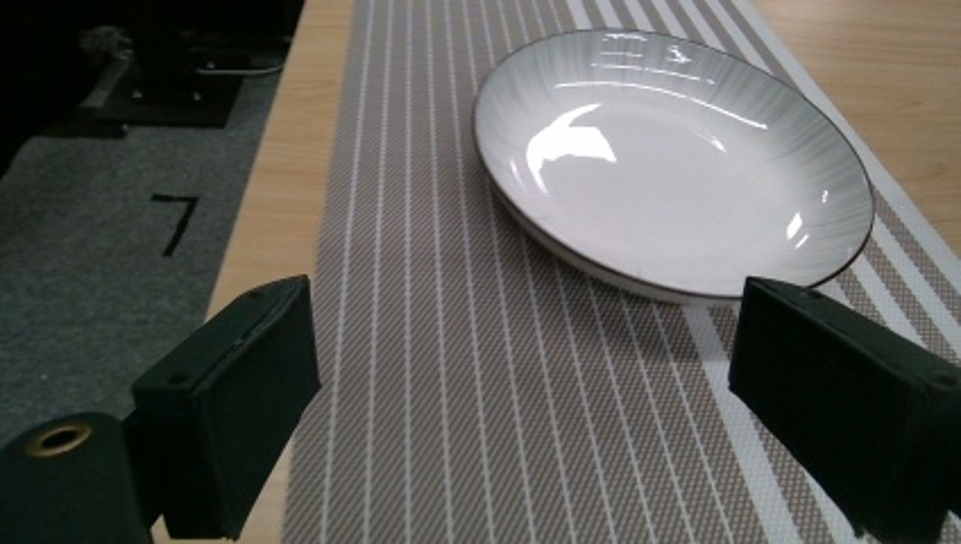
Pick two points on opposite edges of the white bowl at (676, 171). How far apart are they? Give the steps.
Physical size ≈ 17.4 cm
Edge pixels: (477, 105), (866, 234)
Size in pixels = √((866 - 477)² + (234 - 105)²) = 410 px
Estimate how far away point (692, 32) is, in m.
0.342
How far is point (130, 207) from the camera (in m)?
1.041
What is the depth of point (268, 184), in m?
0.226
